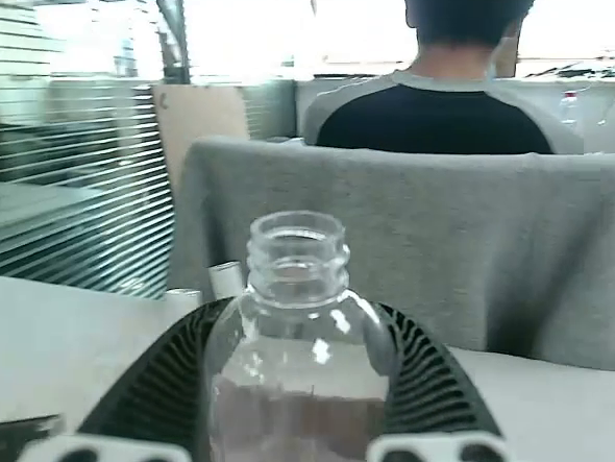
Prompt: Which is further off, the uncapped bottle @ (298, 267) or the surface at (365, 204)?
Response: The farther one is the surface at (365, 204).

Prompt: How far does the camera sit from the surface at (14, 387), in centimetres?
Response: Close to 41.0 cm.

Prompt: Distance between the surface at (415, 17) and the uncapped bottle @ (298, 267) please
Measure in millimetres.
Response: 541 mm

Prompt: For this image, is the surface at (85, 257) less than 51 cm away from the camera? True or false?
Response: false

